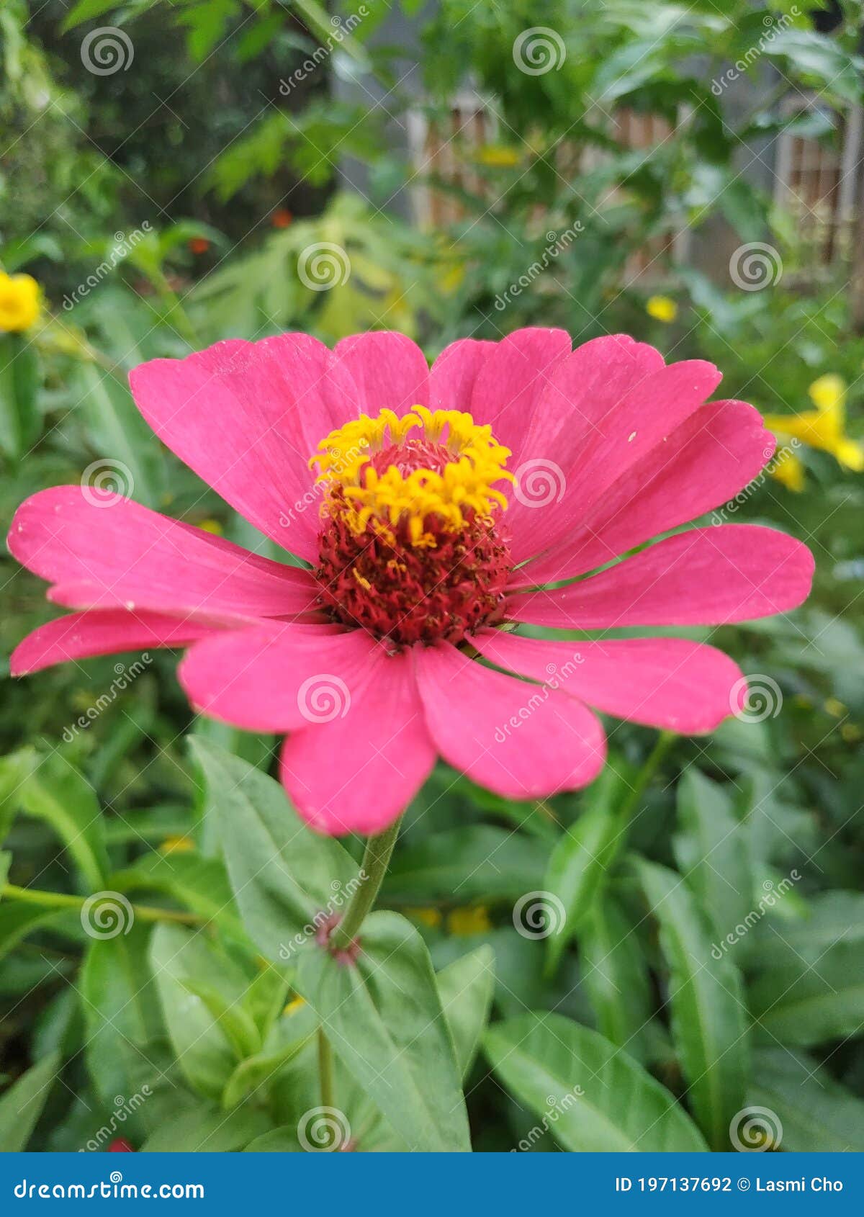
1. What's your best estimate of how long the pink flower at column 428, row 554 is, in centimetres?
7.0 centimetres
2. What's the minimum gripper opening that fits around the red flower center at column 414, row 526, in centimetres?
1.7 centimetres
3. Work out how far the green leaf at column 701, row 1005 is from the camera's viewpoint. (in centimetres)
14.3 centimetres
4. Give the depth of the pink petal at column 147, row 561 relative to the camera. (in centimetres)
9.3 centimetres
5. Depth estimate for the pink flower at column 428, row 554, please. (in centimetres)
10.4 centimetres
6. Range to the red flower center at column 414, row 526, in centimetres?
10.2 centimetres
